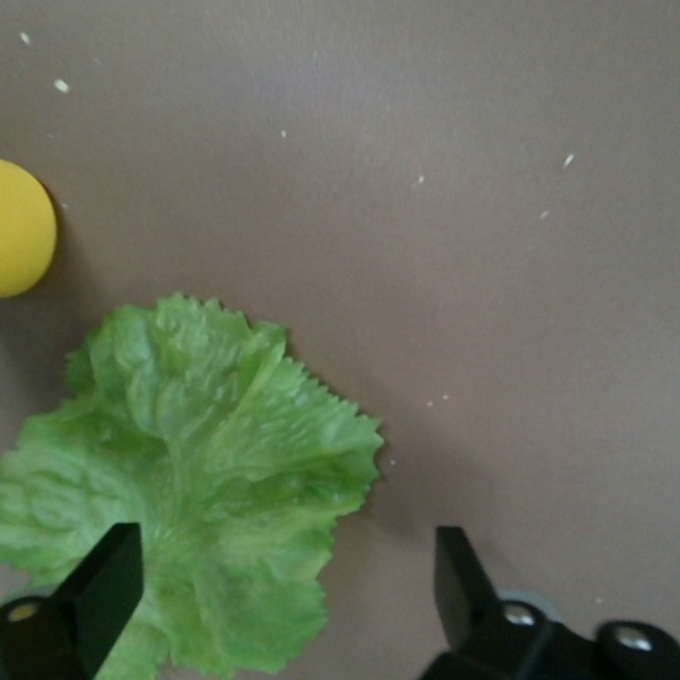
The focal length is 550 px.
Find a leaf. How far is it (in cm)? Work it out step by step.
Location: (191, 468)
Edge pixels: (69, 386), (320, 629)
Size in pixels = sqrt((320 - 69)**2 + (629 - 386)**2) = 349 px
Physical size ~ 11.6 cm
Depth = focal length * physical size / size in pixels = 550 * 11.6 / 349 = 18.3 cm
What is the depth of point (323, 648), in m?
0.178
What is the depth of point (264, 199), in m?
0.170
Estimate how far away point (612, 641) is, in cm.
9.7
